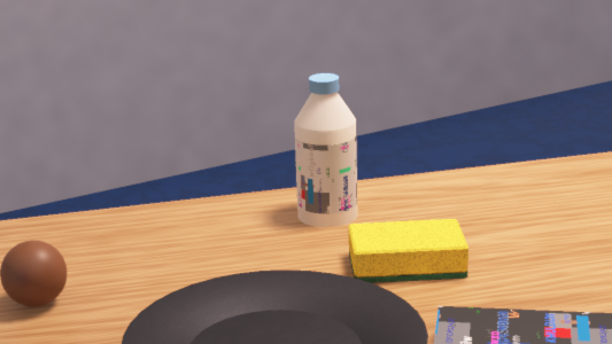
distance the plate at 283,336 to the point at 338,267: 15 cm.
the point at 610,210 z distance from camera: 137 cm.
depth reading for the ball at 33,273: 117 cm.
